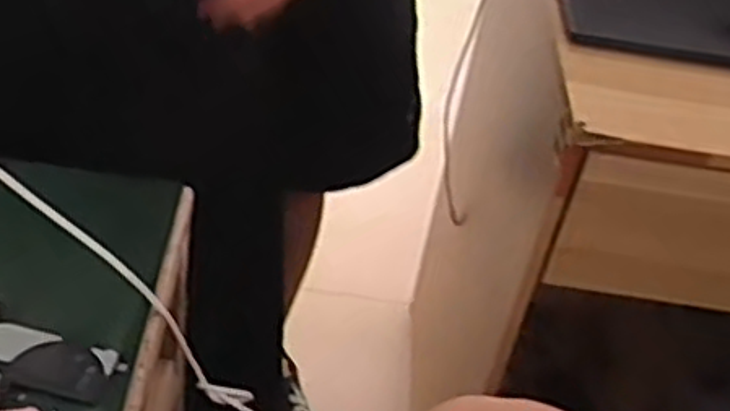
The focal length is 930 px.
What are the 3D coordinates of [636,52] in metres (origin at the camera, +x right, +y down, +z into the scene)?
(0.240, -0.137, 0.838)

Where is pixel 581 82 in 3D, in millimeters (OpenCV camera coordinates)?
(175, -102, 768)

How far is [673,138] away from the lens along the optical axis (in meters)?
0.75

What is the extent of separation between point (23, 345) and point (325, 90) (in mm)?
685

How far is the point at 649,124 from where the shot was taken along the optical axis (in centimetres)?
75.4

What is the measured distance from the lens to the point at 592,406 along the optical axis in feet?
5.08

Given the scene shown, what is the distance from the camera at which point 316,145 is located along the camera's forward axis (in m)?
1.17

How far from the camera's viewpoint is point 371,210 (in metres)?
2.15

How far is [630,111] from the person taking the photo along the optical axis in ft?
2.49

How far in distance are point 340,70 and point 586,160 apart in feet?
1.51

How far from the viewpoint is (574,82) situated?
77.0 cm

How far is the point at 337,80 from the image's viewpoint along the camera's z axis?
1.14 metres

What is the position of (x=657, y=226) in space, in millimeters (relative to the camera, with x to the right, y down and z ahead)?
(239, 16, 780)

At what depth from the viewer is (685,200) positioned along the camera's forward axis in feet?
2.47

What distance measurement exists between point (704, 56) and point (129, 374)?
0.59 meters
